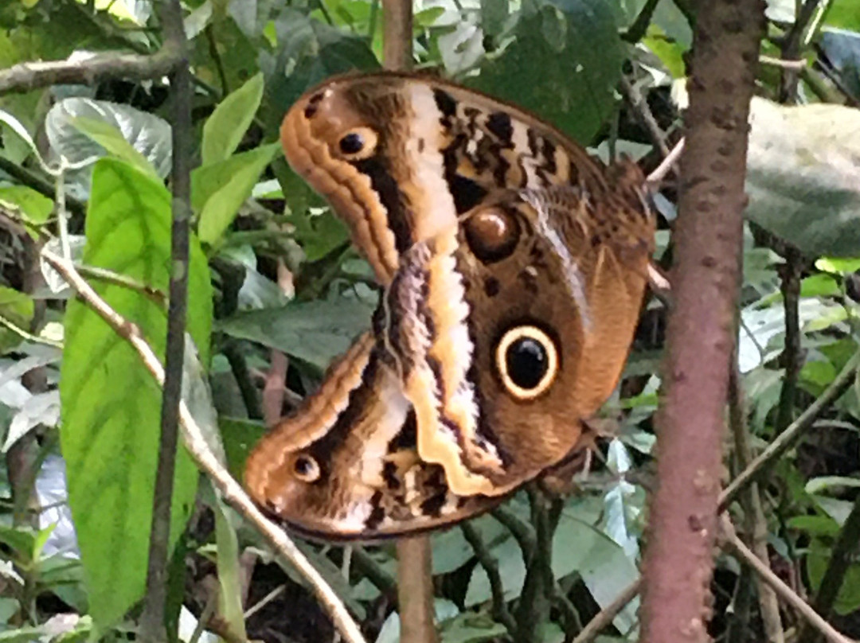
Width of the green leaf @ (x=122, y=389) please. 3.4cm.
What's the physical length of the green leaf @ (x=122, y=389)? 10.5cm.
How much distance separates the camera from the green leaf @ (x=122, y=389)? 40.6cm.
